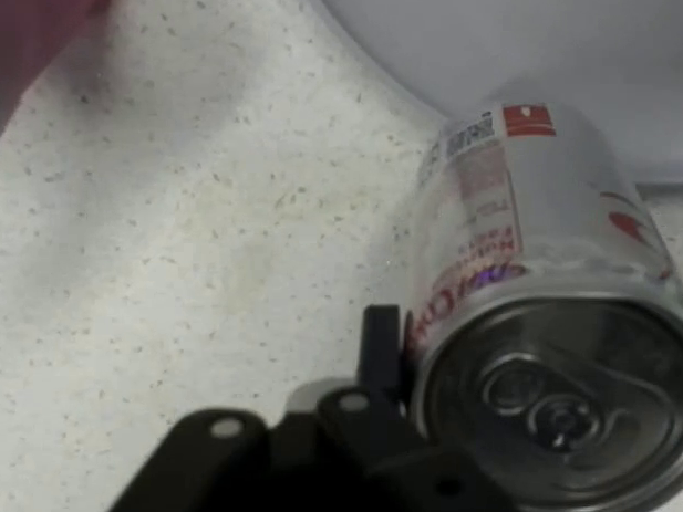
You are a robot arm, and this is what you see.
Prompt: Pick the nearer of the counter at (68, 368) and the gray plate at (675, 17).
Response: the gray plate

Prompt: How far is pixel (9, 503) from me, looking through this camera?
Response: 38.2 centimetres

Prompt: Pixel (338, 369) from pixel (314, 289), distance?
Response: 3.9 centimetres

Prompt: Let me check the distance from the gray plate at (675, 17) to the counter at (68, 368).
Response: 26.3 centimetres

Prompt: the depth at pixel (338, 369)?
Response: 32.6 centimetres

Prompt: How far away from the viewer does pixel (530, 29) sit?
Response: 24.8 centimetres

Prompt: Is distance camera to pixel (55, 22) smaller than 26 centimetres? Write 1 for yes and 0 for no.
Response: 1

